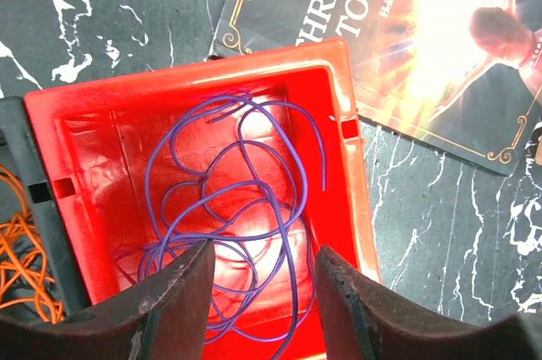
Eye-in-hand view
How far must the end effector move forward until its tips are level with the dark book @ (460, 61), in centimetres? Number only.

12.6

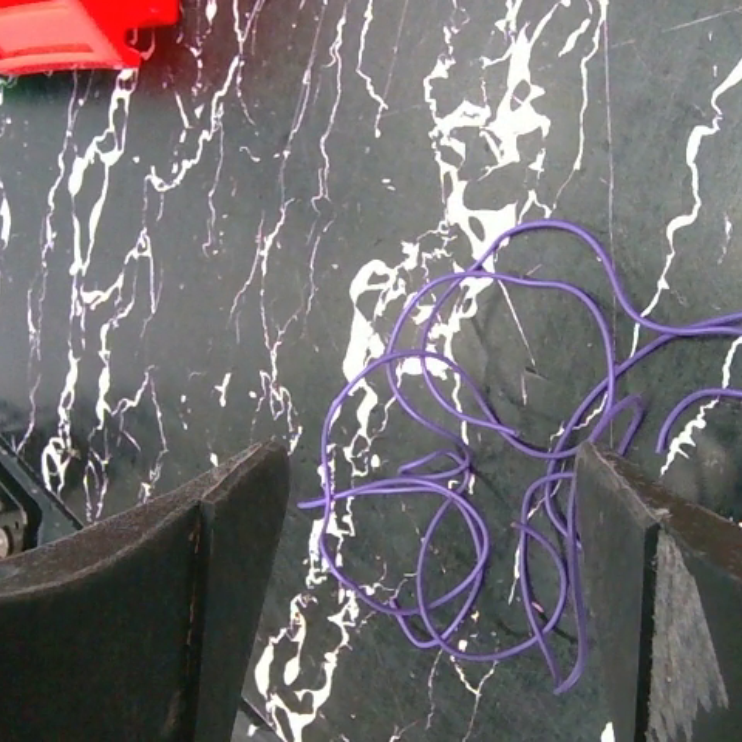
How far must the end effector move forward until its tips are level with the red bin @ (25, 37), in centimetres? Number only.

23.0

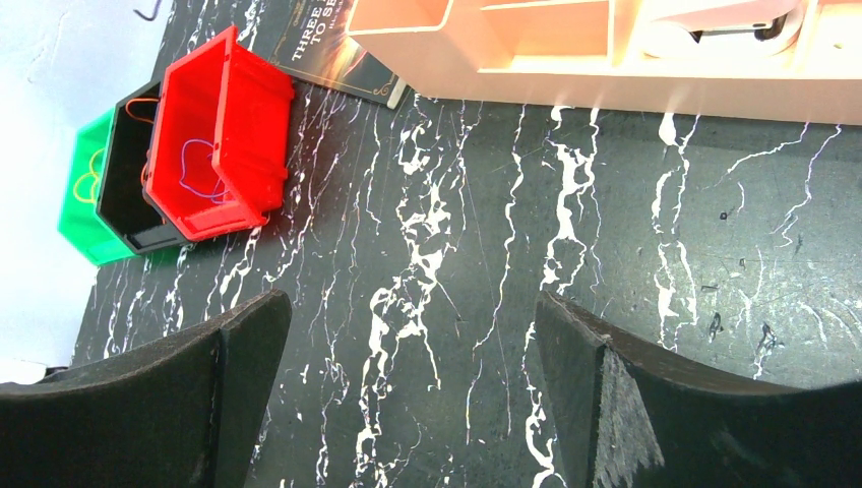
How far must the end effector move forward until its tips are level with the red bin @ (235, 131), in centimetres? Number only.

24.9

